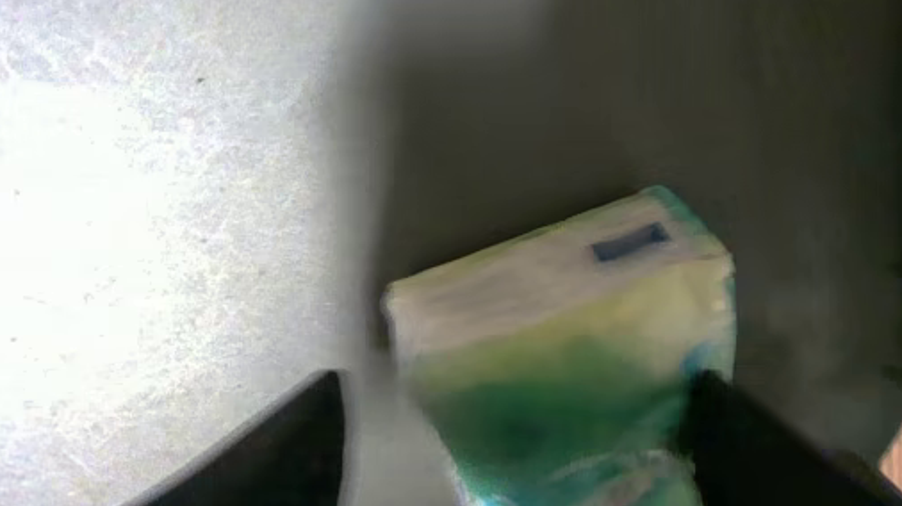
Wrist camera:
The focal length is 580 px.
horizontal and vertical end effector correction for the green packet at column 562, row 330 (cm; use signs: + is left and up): [-0.8, +2.2]
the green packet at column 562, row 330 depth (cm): 7.8
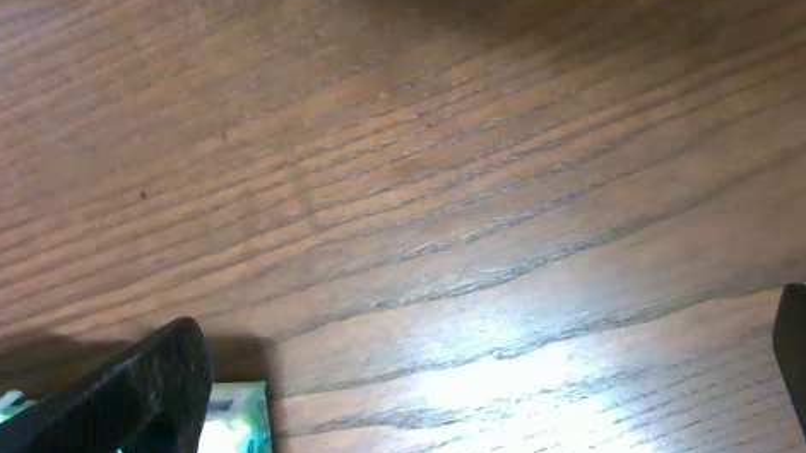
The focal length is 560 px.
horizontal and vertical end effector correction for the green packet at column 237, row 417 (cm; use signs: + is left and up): [+7.7, -8.2]
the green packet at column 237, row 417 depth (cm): 17.9
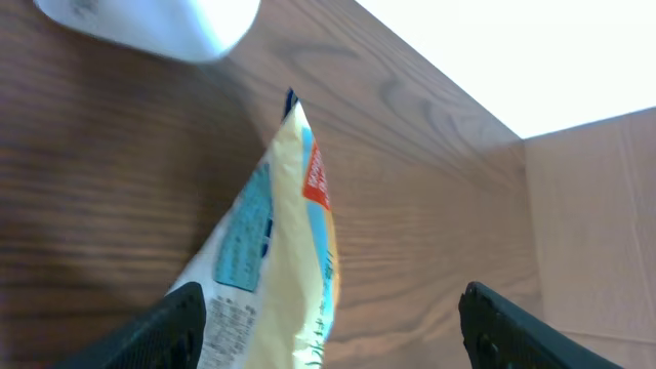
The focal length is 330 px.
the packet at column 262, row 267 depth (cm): 13.7
